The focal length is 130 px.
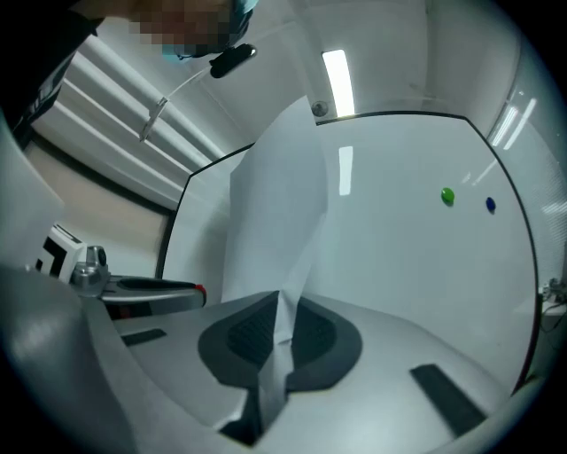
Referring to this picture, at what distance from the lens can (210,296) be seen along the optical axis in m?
0.281

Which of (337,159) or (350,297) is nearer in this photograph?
(350,297)

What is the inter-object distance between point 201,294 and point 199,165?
95.5cm

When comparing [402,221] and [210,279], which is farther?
[210,279]

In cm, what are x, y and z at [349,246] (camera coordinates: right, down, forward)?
(10.8, 3.6, 20.6)

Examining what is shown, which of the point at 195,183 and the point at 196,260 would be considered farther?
the point at 195,183

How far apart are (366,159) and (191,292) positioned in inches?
14.44

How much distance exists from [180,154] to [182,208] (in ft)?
1.635

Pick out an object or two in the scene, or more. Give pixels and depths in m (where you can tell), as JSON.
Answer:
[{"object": "whiteboard", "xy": [400, 248], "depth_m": 0.171}, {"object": "green magnet", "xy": [446, 195]}, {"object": "paper", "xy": [275, 222]}, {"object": "blue magnet", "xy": [490, 205]}]

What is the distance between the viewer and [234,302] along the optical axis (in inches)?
3.18

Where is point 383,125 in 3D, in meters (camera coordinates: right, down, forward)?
(0.256, -0.257, 0.249)

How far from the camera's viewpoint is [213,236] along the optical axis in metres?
0.345

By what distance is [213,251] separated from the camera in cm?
32.6

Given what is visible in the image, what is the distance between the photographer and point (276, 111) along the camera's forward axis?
1541mm

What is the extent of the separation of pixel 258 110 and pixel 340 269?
85.05 inches

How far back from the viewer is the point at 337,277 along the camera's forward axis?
0.199 meters

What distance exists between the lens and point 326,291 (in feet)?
0.648

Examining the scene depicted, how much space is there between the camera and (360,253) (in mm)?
196
